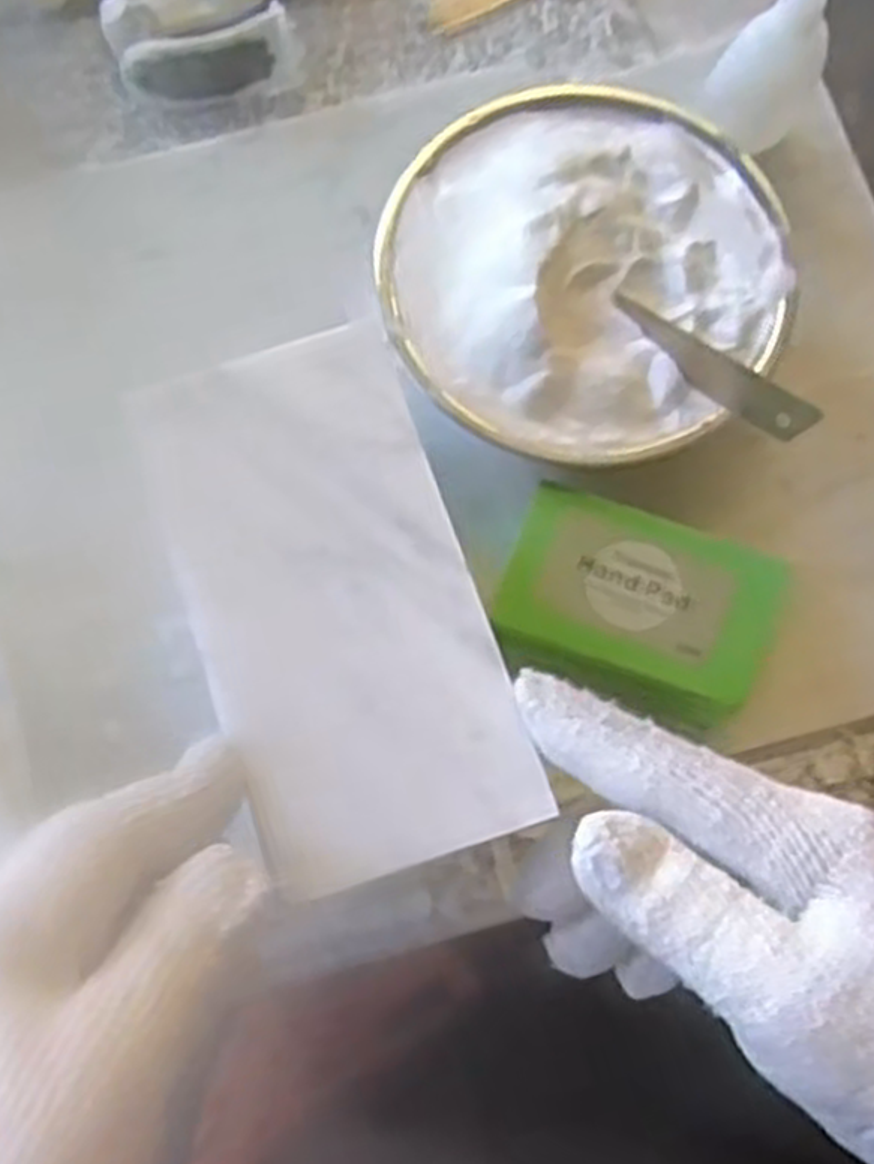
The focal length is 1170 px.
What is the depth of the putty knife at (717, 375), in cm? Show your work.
Edges: (612, 298), (819, 422)
Actual span across the line of sight ≈ 8.7 cm
Span in pixels = √((819 - 612)² + (422 - 298)²) = 241 px
Distance = focal length · actual span / span in pixels = 1170 · 8.7 / 241 = 42.2 cm
